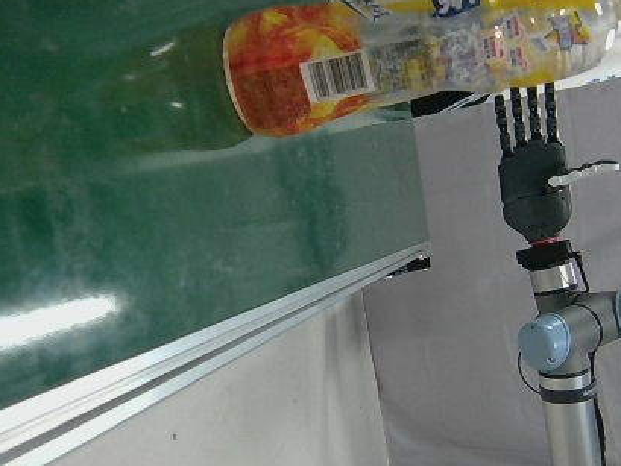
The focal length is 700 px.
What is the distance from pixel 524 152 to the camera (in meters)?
1.16

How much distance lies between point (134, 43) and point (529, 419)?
1.42m

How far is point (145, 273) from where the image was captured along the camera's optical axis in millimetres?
254

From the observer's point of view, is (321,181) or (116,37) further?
(321,181)

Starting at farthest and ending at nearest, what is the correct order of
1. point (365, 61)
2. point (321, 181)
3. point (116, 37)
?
1. point (321, 181)
2. point (365, 61)
3. point (116, 37)

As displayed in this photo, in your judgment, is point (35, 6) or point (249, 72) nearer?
point (35, 6)

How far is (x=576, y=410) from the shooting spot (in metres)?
1.01

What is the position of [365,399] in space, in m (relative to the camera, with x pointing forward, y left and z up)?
(1.459, -0.115, -0.352)

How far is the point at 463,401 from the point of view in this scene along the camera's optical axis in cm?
153.7

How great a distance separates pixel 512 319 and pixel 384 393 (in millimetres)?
333

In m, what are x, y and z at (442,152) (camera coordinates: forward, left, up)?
(1.553, -0.293, 0.178)

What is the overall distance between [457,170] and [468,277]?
0.24 meters

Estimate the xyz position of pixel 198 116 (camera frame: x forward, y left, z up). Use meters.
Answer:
(0.323, 0.051, 0.053)

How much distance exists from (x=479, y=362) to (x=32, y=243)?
4.705 feet

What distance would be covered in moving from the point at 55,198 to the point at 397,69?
8.57 inches

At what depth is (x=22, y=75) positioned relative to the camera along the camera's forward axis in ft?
0.67

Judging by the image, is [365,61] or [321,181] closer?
[365,61]

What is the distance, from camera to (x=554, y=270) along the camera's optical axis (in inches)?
44.45

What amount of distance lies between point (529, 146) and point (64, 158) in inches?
41.22

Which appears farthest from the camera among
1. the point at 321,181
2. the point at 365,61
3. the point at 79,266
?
the point at 321,181

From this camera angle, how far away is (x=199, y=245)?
11.91 inches

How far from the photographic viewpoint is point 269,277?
38.3 centimetres

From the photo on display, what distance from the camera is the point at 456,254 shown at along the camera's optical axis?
154.0cm
